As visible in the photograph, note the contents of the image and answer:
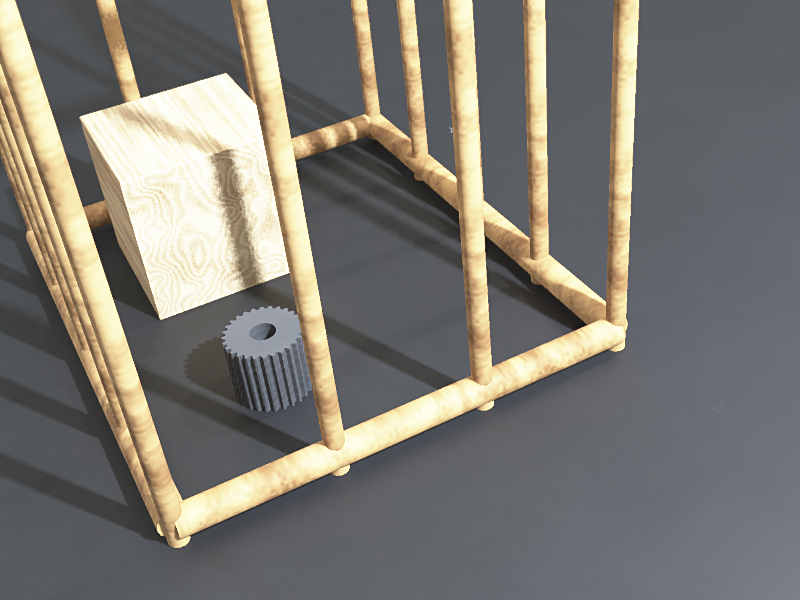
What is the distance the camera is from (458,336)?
37.1 cm

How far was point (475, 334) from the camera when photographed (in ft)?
1.056

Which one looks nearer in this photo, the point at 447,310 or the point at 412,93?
the point at 447,310

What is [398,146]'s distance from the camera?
1.514 feet

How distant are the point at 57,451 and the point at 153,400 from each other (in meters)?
0.035

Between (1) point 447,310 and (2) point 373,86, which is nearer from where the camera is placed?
(1) point 447,310

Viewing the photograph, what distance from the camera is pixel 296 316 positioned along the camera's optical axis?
351mm

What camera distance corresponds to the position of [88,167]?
19.48 inches

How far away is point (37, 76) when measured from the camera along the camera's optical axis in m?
0.221

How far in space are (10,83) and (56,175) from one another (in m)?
0.022

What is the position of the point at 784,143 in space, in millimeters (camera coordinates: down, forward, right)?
(-66, 452, 163)

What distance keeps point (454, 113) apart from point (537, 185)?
9.3 centimetres

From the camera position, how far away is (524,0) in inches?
12.86

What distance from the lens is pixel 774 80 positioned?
497mm

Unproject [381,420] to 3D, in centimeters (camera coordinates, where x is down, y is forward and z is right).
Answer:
(3.7, 32.5, -0.6)

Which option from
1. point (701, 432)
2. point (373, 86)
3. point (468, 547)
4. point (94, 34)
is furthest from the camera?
point (94, 34)

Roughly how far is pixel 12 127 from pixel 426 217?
19.6 centimetres
